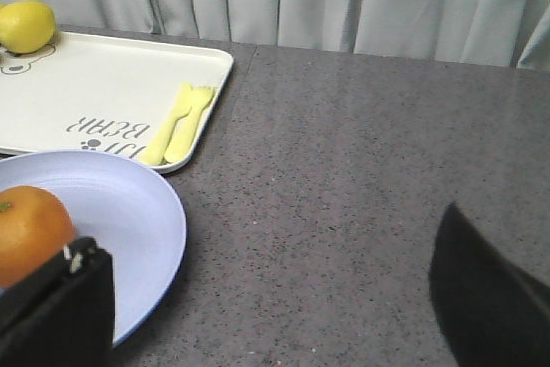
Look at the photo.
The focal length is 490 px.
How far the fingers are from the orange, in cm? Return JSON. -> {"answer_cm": 28.1}
